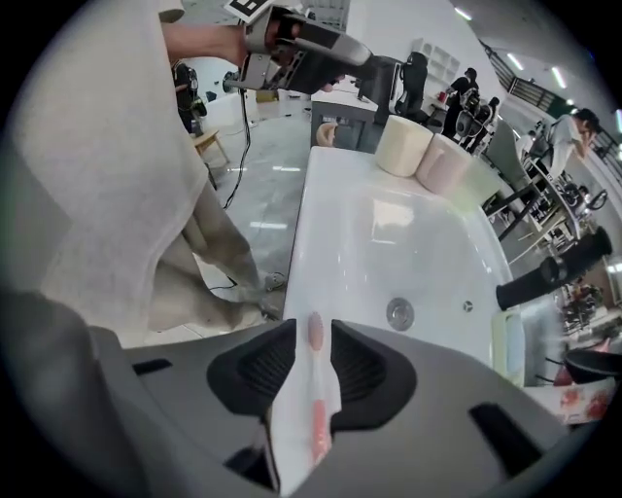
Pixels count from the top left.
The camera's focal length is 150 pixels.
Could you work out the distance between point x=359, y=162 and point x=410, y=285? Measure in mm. 264 millimetres
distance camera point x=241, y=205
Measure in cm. 124.8 centimetres
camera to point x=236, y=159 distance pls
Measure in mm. 1656 millimetres
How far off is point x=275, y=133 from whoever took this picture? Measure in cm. 208.9 centimetres
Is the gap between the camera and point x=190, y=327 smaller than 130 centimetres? yes
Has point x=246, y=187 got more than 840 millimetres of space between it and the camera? yes
